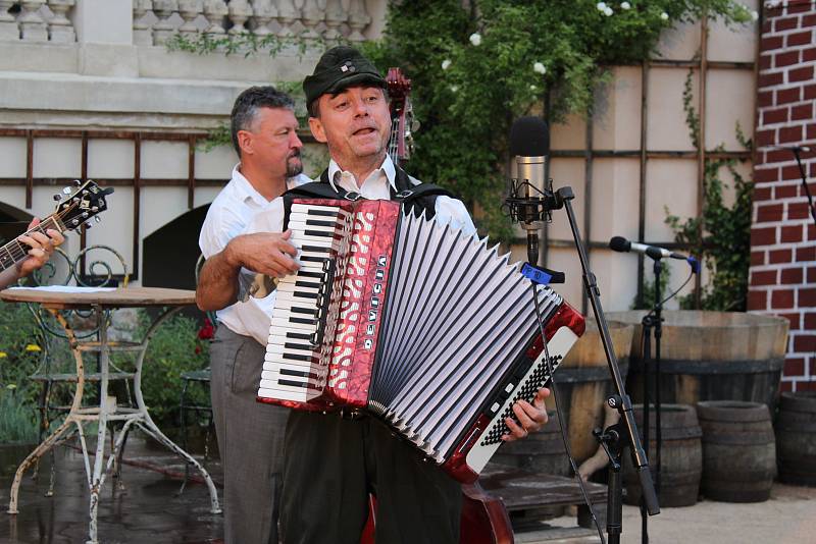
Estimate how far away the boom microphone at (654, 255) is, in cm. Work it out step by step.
Opposite edges: (609, 241), (700, 267)
True size across the view ≈ 36.5 cm
Size in the image = √((700 - 609)² + (267 - 241)²) = 95 px
Focal length ≈ 2150 px
Depth = focal length × true size / size in the image = 2150 × 36.5 / 95 = 826.1 cm
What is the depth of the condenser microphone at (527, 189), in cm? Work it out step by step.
Opposite edges: (535, 115), (530, 262)
True size across the view ≈ 38.3 cm
Size in the image = √((535 - 530)² + (262 - 115)²) = 147 px
Depth = focal length × true size / size in the image = 2150 × 38.3 / 147 = 560.2 cm
